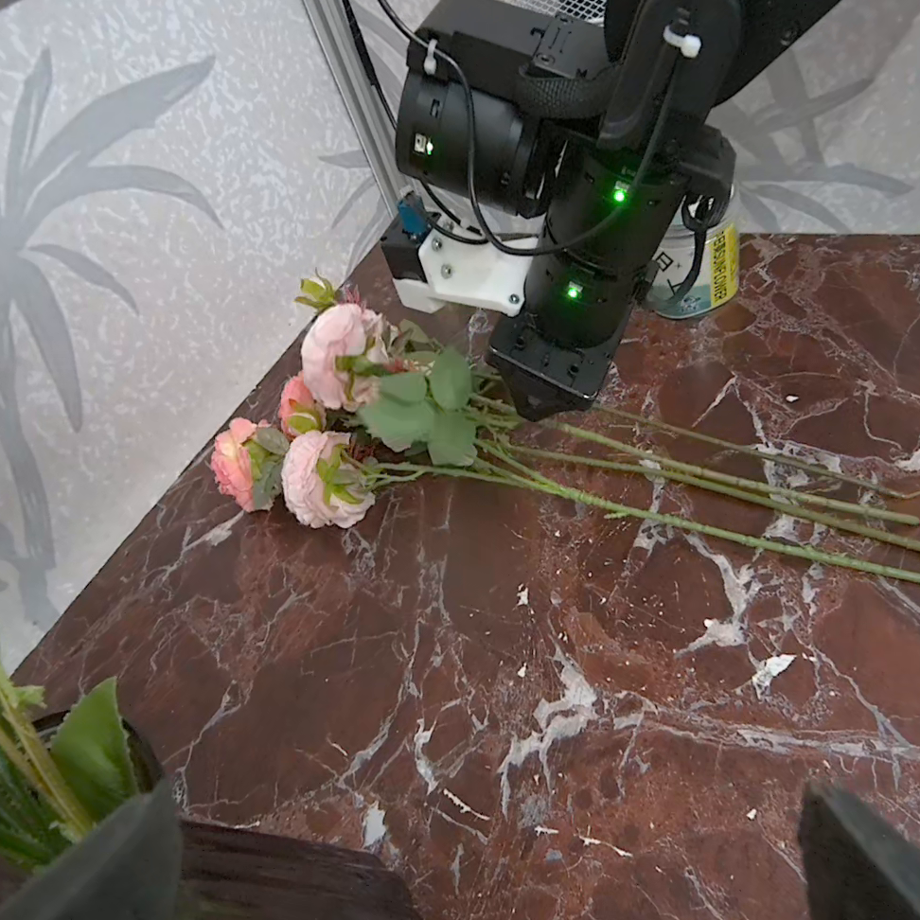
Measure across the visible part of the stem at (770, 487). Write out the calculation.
Actual size: about 23.9 cm
Opposite edges: (568, 434), (913, 525)
Size in pixels = sqrt((913 - 568)^2 + (525 - 434)^2) = 357 px
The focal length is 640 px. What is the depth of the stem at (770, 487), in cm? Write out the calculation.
Depth = focal length * actual size / size in pixels = 640 * 23.9 / 357 = 42.8 cm
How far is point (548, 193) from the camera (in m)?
0.295
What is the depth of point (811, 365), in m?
0.489
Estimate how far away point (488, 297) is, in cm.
36.5
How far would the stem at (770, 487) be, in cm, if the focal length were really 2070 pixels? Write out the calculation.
Depth = focal length * actual size / size in pixels = 2070 * 23.9 / 357 = 138.6 cm
